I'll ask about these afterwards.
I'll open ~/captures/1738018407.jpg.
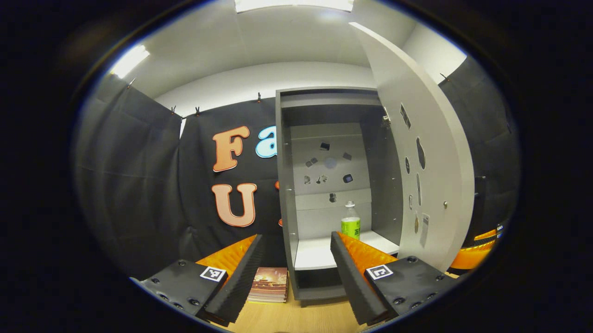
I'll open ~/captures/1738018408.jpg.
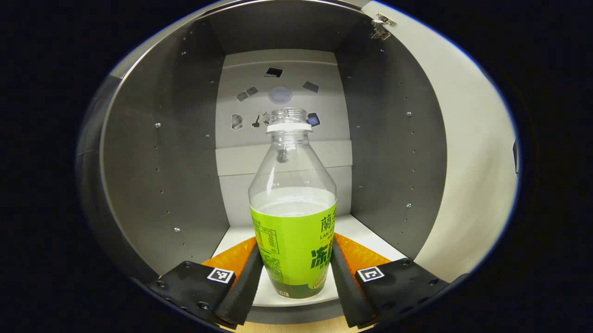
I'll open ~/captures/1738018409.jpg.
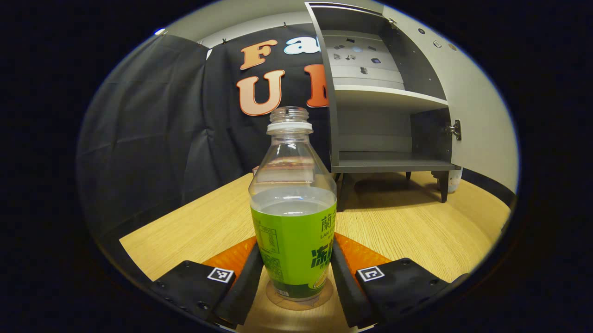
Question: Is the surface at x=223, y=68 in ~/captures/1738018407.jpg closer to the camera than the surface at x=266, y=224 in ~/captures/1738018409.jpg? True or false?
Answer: False

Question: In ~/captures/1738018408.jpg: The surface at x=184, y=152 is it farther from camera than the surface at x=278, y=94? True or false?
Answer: False

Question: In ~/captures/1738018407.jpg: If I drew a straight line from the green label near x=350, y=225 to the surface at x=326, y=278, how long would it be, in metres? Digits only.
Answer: 0.35

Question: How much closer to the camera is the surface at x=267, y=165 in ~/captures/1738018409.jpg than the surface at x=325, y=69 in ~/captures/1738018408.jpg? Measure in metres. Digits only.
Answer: 0.25

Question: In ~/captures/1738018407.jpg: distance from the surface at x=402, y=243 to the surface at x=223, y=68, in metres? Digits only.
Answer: 2.90

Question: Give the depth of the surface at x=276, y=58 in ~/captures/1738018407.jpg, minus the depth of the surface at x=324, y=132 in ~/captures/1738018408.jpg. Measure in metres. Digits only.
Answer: 1.32

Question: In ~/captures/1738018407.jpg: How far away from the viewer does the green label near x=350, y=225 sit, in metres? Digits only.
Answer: 0.39

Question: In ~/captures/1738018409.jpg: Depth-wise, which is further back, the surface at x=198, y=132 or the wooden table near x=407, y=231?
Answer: surface at x=198, y=132

